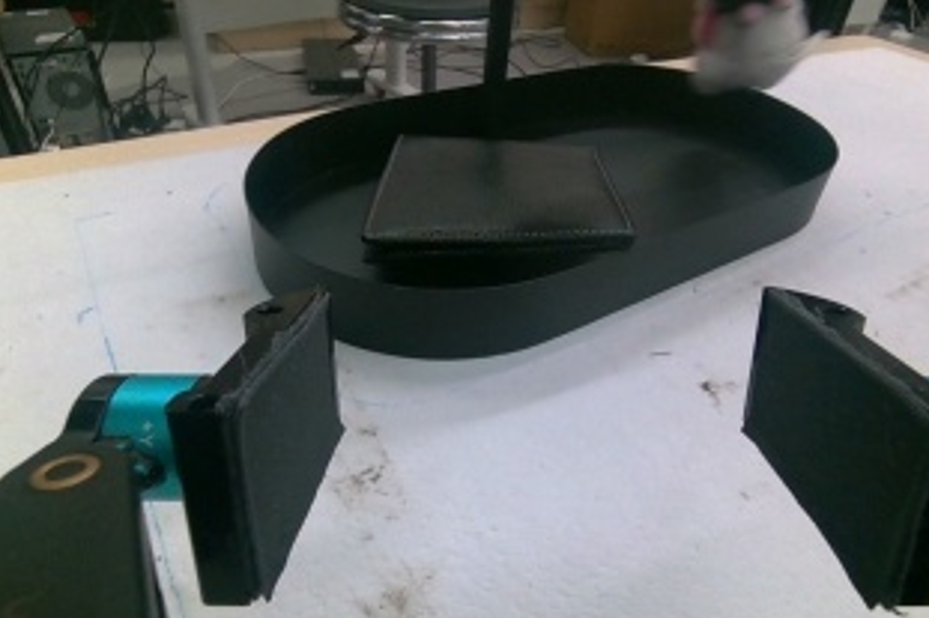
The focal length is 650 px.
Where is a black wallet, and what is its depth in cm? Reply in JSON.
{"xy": [479, 198], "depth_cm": 25.4}
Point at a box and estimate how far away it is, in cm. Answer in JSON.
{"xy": [628, 4], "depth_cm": 241.5}
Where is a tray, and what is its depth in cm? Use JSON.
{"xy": [718, 162], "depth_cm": 36.3}
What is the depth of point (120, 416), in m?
0.081
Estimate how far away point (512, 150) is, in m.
0.304
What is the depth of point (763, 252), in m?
0.294
